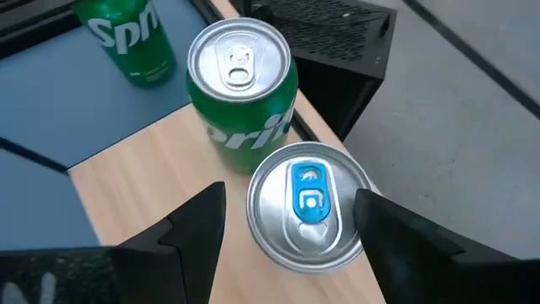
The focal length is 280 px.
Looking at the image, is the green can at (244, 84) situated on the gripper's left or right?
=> left
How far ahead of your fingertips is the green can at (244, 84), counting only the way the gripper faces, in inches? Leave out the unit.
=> 1.8
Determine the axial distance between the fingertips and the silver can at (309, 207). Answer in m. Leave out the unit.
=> 0.006
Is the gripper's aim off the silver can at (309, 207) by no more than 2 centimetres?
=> yep
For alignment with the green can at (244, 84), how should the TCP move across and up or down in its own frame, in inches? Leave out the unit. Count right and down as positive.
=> (-1.0, -1.6)
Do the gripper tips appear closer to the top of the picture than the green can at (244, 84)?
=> nope
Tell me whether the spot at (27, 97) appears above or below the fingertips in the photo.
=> above
